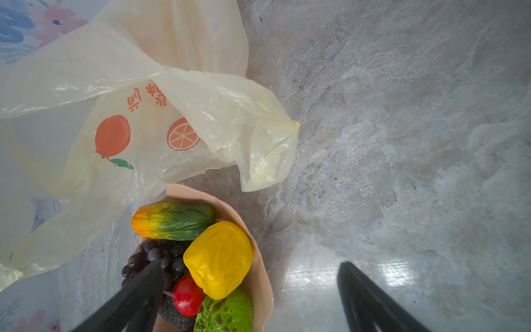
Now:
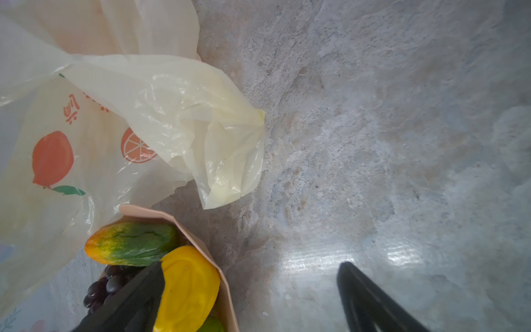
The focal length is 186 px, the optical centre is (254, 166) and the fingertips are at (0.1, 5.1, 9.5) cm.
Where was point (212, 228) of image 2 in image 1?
[240, 214]
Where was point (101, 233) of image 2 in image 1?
[148, 209]
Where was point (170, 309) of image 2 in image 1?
[221, 262]
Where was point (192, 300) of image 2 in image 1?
[236, 259]
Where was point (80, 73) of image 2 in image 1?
[164, 79]
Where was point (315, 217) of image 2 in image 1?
[333, 203]
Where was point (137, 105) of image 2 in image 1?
[202, 107]
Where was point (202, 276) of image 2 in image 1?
[242, 243]
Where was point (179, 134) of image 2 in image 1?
[228, 132]
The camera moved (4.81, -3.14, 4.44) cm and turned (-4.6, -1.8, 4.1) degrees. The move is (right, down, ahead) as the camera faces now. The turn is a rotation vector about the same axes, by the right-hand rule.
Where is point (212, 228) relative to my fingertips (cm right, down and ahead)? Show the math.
In image 1: (240, 214)
Lens distortion: small
With the camera's turn undone = (240, 214) rotated by (4.6, 1.8, -4.1) degrees = (249, 199)
Parallax in x = 249 − 212 = 37 px
Pixels from centre = 249 − 254 = -5 px
Depth = (focal length × move right − pixels from centre × move ahead) ÷ parallax = (186 × 4.81 − (-5) × 4.44) ÷ 37 = (894.66 − (-22.2)) ÷ 37 = 916.86 ÷ 37 = 24.8 cm
Right of the camera ≈ -5.5 cm
Down from the camera ≈ 7.8 cm
From the fingertips = (right, down, depth) − fingertips = (-5.5, 7.8, 24.8) − (0.1, 5.1, 9.5) = (-5.6, 2.7, 15.3) cm
Between the fingers? no
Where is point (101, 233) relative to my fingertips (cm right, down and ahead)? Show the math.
In image 1: (148, 209)
Lens distortion: small
With the camera's turn undone = (148, 209) rotated by (4.6, 1.8, -4.1) degrees = (160, 200)
Parallax in x = 160 − 101 = 59 px
Pixels from centre = 160 − 254 = -94 px
Depth = (focal length × move right − pixels from centre × move ahead) ÷ parallax = (186 × 4.81 − (-94) × 4.44) ÷ 59 = (894.66 − (-417.36)) ÷ 59 = 1312.02 ÷ 59 = 22.2 cm
Right of the camera ≈ -18.2 cm
Down from the camera ≈ 7.6 cm
From the fingertips = (right, down, depth) − fingertips = (-18.2, 7.6, 22.2) − (0.1, 5.1, 9.5) = (-18.3, 2.5, 12.7) cm
Between the fingers? no
